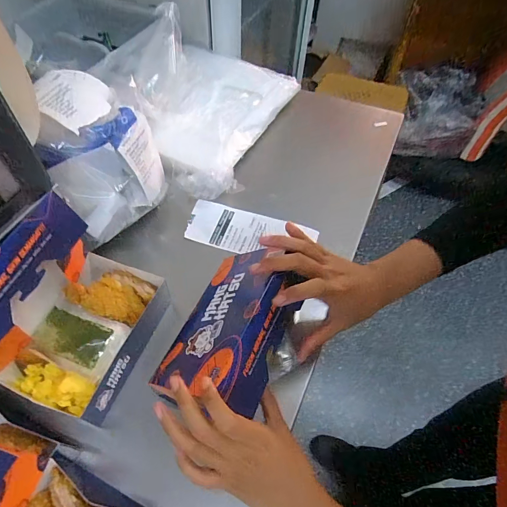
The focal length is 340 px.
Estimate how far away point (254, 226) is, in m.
0.52
